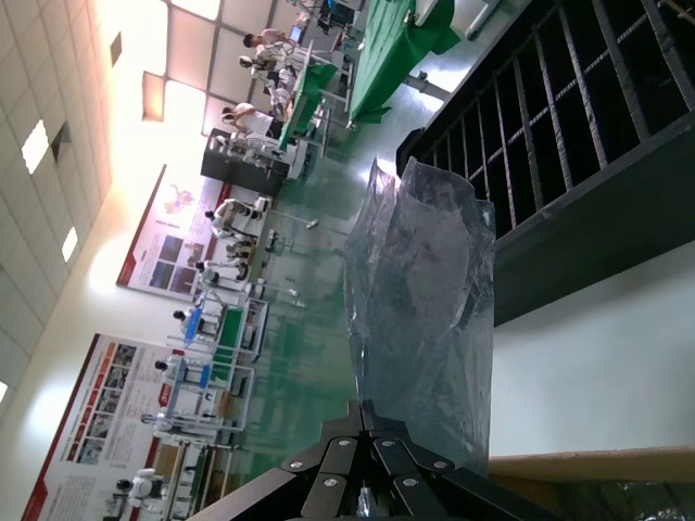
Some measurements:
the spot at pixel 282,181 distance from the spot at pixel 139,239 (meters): 2.90
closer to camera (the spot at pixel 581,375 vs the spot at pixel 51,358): spot at pixel 581,375
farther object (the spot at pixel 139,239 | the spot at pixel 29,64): spot at pixel 139,239
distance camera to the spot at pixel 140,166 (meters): 8.41
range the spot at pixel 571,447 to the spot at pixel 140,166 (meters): 9.26
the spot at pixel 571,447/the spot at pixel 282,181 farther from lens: spot at pixel 282,181
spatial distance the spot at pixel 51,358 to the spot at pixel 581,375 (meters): 8.18
